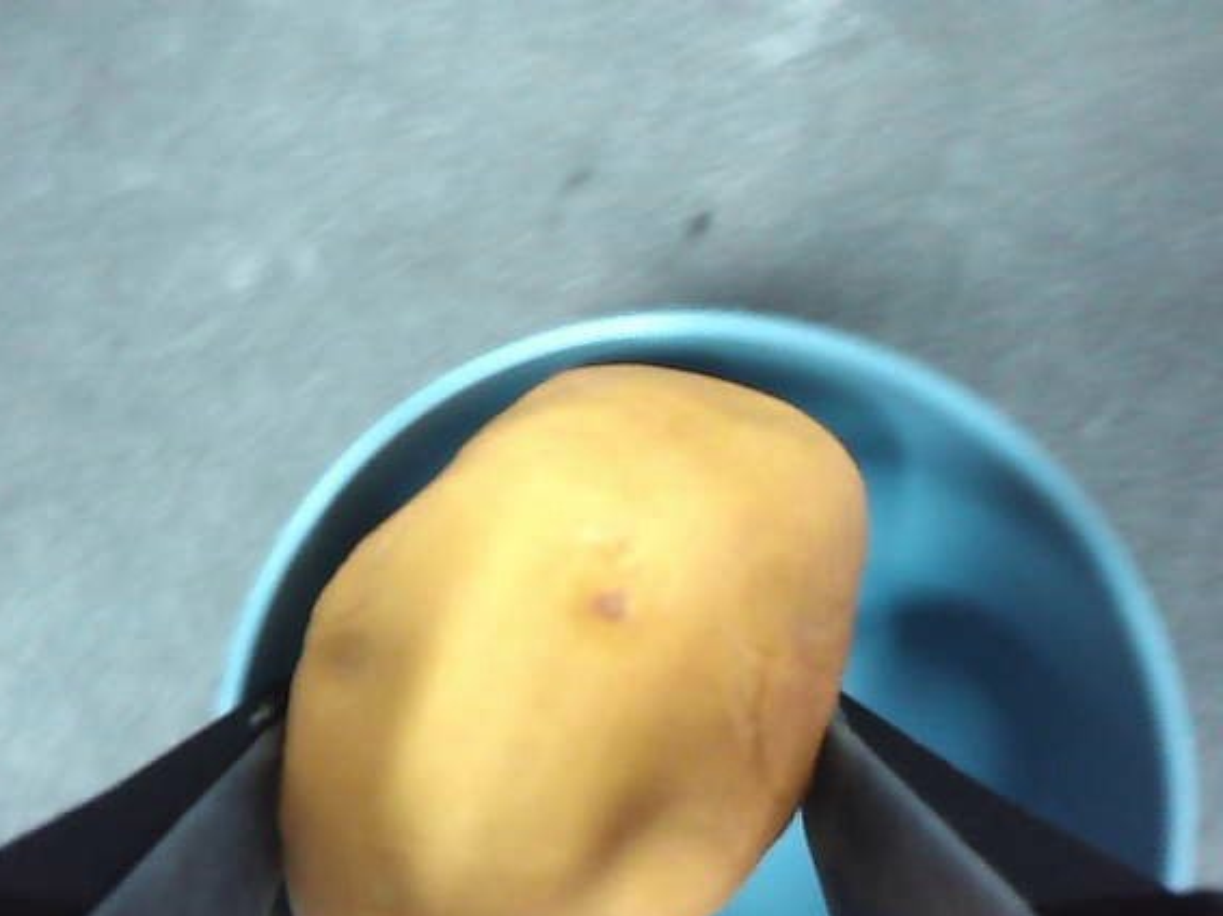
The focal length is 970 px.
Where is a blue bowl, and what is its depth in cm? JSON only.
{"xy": [1014, 647], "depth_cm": 13.9}
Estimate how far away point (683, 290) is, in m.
0.182
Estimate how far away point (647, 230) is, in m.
0.184
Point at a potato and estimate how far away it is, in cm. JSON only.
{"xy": [567, 685], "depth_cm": 8.8}
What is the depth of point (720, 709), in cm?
9.3
